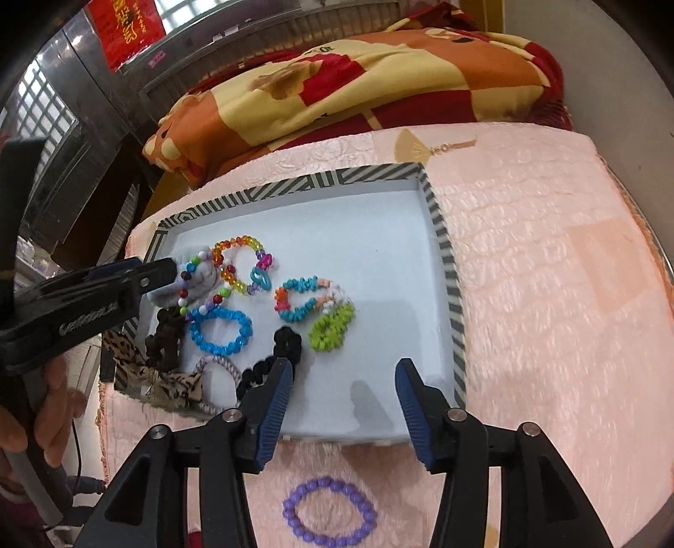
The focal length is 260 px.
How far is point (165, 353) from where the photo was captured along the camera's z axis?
209 millimetres

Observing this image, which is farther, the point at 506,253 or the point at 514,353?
the point at 506,253

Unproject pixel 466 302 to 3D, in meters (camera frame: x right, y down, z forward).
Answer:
(0.100, 0.004, 0.188)

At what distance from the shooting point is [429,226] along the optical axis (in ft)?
0.69

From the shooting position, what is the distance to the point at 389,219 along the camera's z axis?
23.1 cm

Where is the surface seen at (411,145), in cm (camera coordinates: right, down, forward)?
(8.2, -17.5, 25.4)

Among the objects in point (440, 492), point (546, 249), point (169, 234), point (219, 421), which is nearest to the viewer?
point (219, 421)

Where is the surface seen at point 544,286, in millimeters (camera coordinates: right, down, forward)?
(179, -10, 176)

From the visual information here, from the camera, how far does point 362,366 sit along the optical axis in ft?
0.61

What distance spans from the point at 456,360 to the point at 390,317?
0.206ft

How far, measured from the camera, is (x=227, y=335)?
220 mm

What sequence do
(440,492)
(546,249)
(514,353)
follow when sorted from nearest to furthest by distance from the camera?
(440,492)
(514,353)
(546,249)

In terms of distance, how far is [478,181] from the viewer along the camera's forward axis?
233mm

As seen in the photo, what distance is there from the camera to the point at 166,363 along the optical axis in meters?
0.20

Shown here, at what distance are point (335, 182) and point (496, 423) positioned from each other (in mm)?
252

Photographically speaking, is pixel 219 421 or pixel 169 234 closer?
pixel 219 421

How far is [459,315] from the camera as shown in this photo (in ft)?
0.49

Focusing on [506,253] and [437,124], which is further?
[437,124]

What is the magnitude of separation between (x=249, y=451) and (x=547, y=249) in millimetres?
274

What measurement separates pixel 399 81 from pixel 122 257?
596 millimetres

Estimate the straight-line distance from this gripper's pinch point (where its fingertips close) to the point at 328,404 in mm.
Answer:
66

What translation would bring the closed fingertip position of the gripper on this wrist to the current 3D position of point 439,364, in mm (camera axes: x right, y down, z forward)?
(70, 12, 43)

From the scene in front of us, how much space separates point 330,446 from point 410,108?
0.36 metres

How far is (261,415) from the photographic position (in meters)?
0.08

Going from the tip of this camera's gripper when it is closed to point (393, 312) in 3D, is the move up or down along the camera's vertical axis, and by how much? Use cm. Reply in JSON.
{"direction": "up", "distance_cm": 2.5}

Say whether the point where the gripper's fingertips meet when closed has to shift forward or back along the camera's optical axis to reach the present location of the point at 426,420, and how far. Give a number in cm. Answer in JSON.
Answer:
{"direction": "back", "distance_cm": 5.2}

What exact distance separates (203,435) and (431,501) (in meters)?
0.16
